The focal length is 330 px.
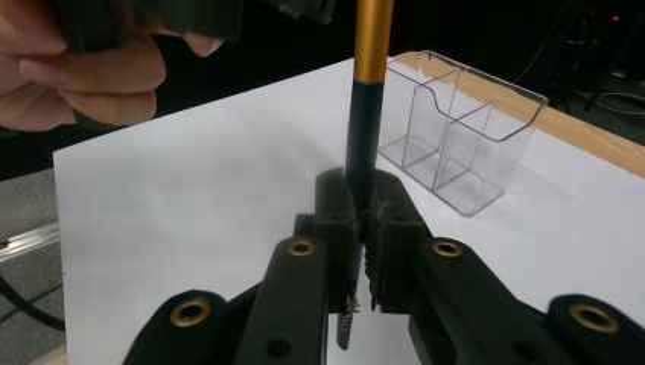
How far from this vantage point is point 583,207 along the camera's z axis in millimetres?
301

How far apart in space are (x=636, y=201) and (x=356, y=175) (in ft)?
1.187

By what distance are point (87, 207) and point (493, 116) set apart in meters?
0.397

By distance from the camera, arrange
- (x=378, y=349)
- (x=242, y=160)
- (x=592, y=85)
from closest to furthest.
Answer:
(x=378, y=349)
(x=242, y=160)
(x=592, y=85)

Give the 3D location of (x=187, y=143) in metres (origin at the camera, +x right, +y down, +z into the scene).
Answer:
(-0.163, -0.047, 0.401)

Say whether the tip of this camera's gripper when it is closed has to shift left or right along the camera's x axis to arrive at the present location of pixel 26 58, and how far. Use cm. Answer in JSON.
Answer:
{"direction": "left", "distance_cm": 12.7}

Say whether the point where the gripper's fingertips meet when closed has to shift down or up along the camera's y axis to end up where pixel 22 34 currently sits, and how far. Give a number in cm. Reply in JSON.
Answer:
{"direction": "up", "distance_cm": 6.0}

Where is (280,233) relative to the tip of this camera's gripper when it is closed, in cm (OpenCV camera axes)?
(-4.5, 3.9, 18.2)

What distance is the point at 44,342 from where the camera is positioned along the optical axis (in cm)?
92.1

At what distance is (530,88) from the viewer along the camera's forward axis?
1378 millimetres

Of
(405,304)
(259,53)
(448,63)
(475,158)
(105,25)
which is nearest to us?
(405,304)

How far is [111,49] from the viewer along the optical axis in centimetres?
14.8

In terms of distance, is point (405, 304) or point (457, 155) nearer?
point (405, 304)

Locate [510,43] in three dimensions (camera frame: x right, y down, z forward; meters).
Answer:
(0.727, -0.536, 1.267)

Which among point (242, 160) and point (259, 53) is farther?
point (259, 53)

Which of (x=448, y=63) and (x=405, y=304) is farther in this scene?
(x=448, y=63)

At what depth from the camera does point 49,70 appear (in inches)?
5.32

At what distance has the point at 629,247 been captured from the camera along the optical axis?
0.884 ft

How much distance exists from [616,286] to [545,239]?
5.4cm

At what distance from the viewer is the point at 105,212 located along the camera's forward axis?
0.323 metres

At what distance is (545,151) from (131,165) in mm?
463

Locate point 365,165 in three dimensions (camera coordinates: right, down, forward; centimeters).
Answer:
(1.1, -0.4, 8.1)

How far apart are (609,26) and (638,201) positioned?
168.0 centimetres

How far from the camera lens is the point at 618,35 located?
57.64 inches

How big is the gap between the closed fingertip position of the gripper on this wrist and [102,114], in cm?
12.9

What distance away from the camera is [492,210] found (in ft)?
0.999

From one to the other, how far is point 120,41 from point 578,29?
1.836 meters
